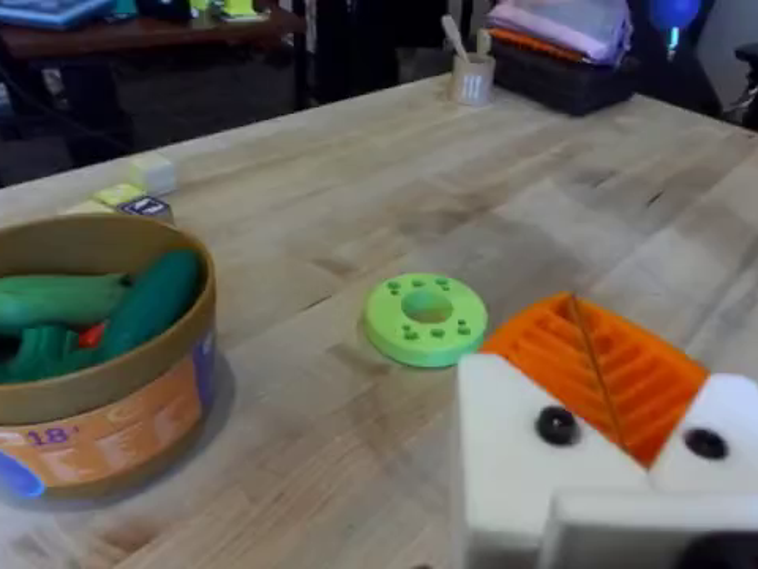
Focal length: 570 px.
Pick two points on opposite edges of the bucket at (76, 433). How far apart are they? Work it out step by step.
True size: about 15.2 cm
Edges: (71, 215), (71, 497)
Size in the image = 497 - 215 = 282 px
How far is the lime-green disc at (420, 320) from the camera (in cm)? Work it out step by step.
True size: about 8.8 cm
Edges: (363, 320), (487, 320)
Size in the image = 487 - 363 = 124 px
Distance = focal length * true size / size in the image = 570 * 8.8 / 124 = 40.5 cm
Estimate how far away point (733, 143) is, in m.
0.809
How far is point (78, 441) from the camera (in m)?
0.255
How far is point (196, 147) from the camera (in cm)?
63.1
